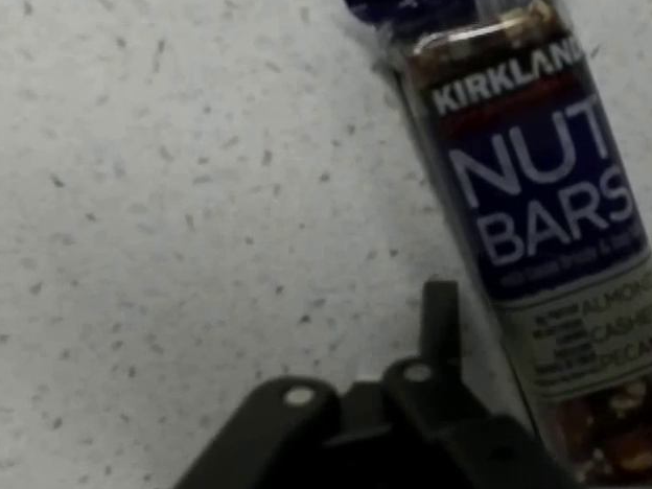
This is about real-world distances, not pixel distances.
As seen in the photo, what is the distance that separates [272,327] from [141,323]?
0.028 meters

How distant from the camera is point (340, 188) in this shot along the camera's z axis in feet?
0.534

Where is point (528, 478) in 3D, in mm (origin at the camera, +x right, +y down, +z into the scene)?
(24, 27, 87)

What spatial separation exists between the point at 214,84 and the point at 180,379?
2.59 inches

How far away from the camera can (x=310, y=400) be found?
11.6cm

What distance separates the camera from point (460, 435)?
98 mm

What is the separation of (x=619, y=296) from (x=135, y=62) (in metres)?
0.108

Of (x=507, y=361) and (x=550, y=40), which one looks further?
(x=507, y=361)

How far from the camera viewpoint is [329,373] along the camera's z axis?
0.568 feet

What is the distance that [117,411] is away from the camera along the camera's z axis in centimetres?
18.1

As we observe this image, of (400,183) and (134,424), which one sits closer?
(400,183)

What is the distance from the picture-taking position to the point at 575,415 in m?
0.151

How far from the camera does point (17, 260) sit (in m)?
0.175

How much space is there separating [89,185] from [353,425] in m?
0.084

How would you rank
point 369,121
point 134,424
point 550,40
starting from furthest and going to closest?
point 134,424
point 369,121
point 550,40

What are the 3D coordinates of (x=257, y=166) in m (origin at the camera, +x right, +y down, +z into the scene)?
(-0.014, -0.016, 0.164)

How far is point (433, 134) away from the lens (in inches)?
5.64
